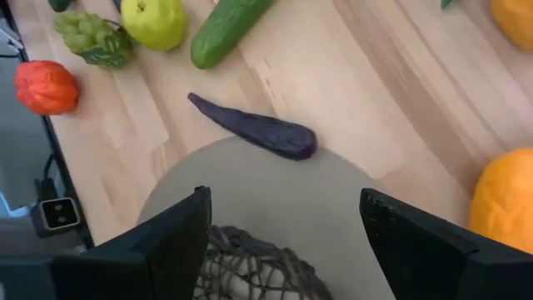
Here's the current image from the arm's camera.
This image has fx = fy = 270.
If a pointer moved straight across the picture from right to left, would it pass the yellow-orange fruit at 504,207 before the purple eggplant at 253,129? yes
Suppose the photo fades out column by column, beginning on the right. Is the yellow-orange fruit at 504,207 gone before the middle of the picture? yes
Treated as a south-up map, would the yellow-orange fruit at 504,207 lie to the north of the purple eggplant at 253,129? yes
